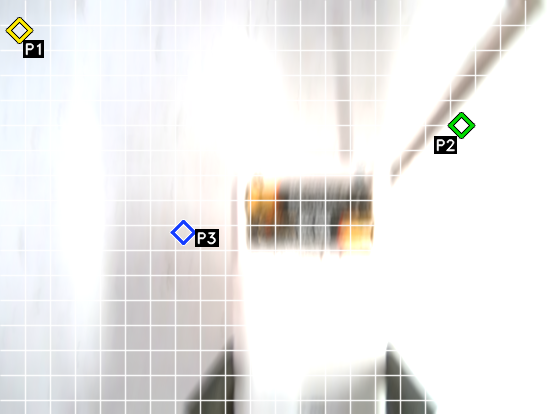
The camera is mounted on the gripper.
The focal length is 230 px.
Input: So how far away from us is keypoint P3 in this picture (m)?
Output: About 0.103 m
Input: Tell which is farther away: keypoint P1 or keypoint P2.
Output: Keypoint P1
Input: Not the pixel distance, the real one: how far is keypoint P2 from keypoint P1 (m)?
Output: About 0.186 m
